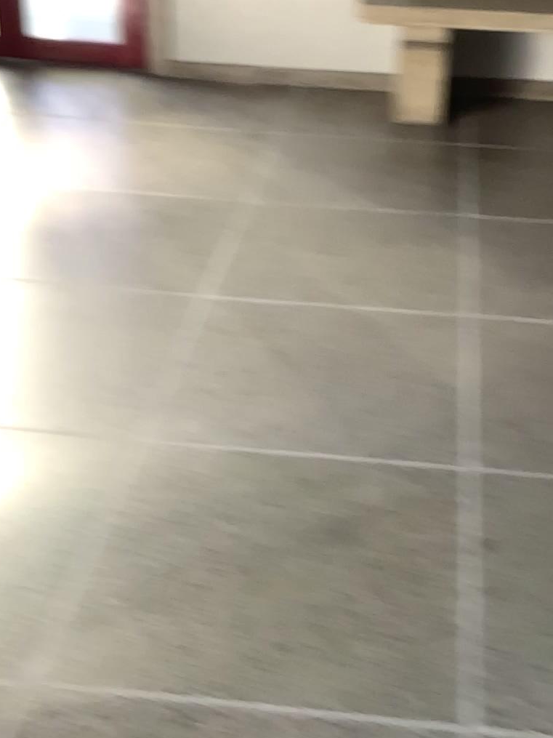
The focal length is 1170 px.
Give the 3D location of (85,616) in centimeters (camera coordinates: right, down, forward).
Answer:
(-32, 41, 201)

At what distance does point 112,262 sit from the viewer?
320 cm

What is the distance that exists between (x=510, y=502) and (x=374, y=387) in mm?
487

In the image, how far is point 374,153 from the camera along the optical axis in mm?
4035

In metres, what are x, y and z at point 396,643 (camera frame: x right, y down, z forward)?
(0.20, 0.45, 1.95)

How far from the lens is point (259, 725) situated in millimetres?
1800

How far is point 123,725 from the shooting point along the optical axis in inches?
70.9

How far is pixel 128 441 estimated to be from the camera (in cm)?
247

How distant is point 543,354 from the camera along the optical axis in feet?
9.14

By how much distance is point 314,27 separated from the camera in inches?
182

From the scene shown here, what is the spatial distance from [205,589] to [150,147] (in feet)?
7.55

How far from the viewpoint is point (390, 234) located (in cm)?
340

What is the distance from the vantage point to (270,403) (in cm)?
260

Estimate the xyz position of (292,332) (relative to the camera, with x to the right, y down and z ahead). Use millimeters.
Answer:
(39, -90, 2877)
